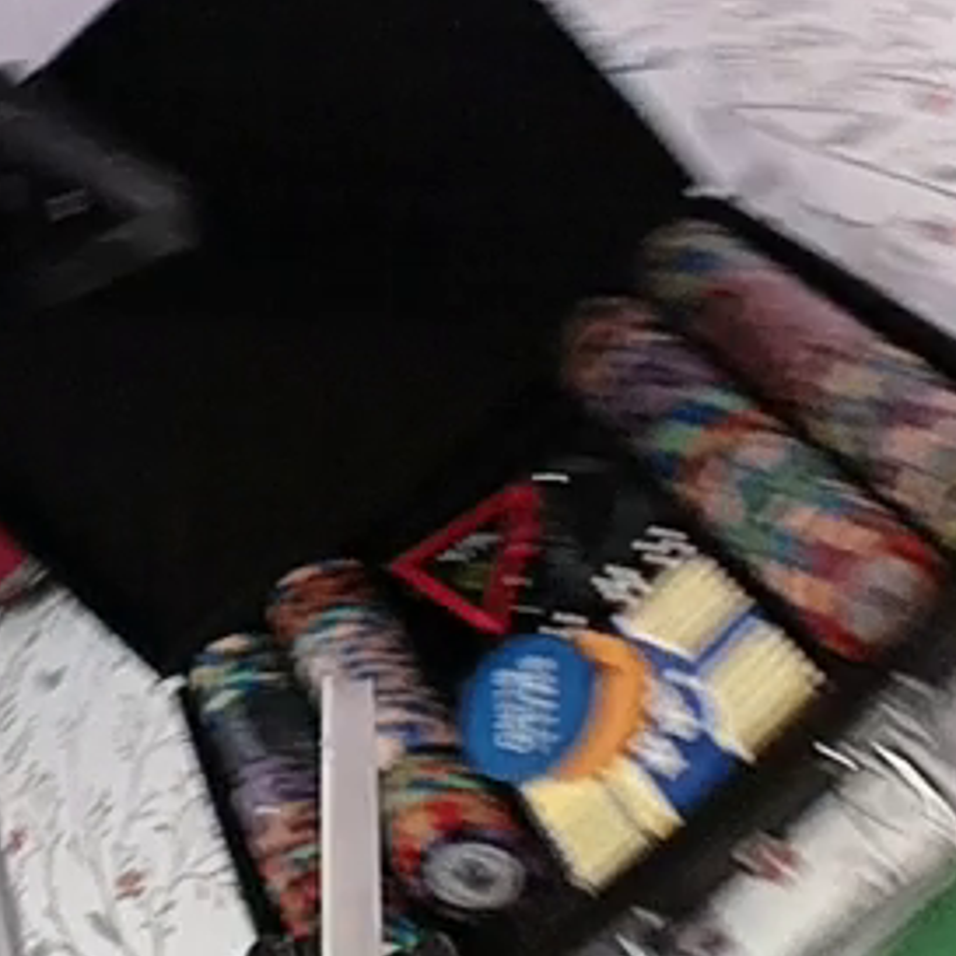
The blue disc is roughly 4.8 cm across.
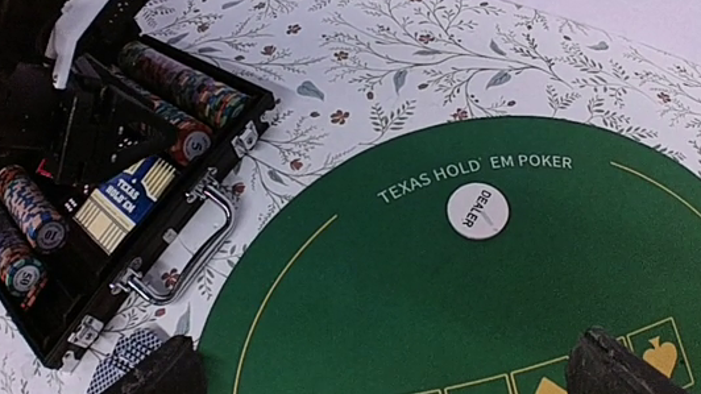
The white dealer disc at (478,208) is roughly 4.8 cm across.
